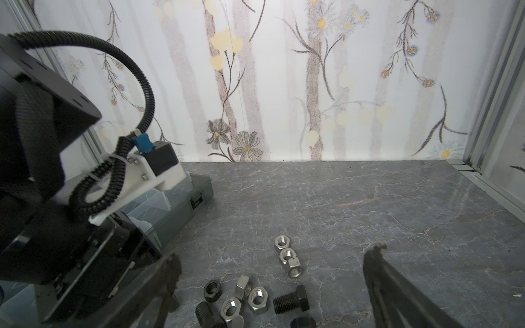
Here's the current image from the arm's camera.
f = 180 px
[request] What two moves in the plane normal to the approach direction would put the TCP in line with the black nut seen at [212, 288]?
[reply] Relative to where the gripper currently aims, the black nut seen at [212, 288] lies 0.078 m to the left and 0.180 m down.
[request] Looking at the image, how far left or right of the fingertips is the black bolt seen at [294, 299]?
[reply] With respect to the gripper tips, the lateral displacement of the black bolt seen at [294, 299] is 0.031 m to the right.
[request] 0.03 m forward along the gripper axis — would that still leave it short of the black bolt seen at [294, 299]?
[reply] Yes.
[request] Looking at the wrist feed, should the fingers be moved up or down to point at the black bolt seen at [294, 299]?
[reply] To line up on the black bolt seen at [294, 299], the camera view shows the gripper should go down.
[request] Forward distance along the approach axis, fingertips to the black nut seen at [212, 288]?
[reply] Along the tool axis, the black nut seen at [212, 288] sits beyond the tool tip by 0.094 m.
